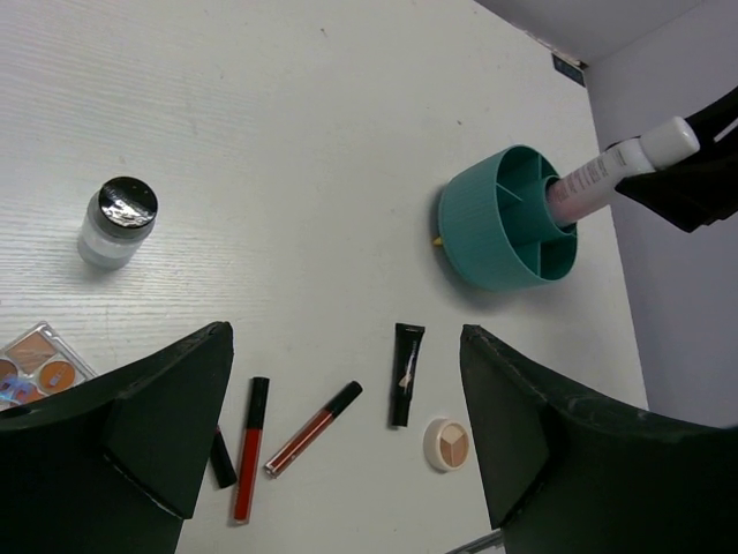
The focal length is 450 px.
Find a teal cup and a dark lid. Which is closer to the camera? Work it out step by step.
Teal cup: pixel (503, 241), depth ≈ 43.0 cm
Dark lid: pixel (127, 207), depth ≈ 23.9 cm
Comparison: 23.9 < 43.0
Closer: dark lid
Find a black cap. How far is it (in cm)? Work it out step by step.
Location: (339, 403)
Opposite edges: (330, 412), (359, 383)
Size in pixels = sqrt((359 - 330)^2 + (412 - 383)^2) = 41 px
True size ≈ 3.6 cm
Depth = focal length * true size / size in pixels = 450 * 3.6 / 41 = 39.5 cm
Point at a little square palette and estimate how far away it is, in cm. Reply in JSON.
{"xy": [39, 366], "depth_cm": 27.4}
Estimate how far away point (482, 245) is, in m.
0.45
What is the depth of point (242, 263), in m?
0.37
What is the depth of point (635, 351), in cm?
74.8
